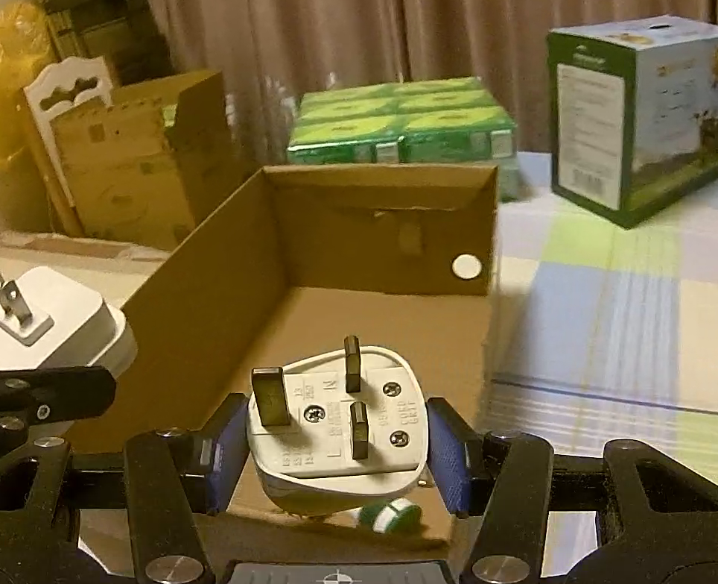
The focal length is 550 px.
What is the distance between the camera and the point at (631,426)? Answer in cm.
35.6 cm
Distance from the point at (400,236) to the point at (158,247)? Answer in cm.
101.0 cm
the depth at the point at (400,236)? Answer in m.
0.484 m
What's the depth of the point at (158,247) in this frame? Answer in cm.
133.5 cm
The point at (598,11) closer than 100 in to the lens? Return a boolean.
true
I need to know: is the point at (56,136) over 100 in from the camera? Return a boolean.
false
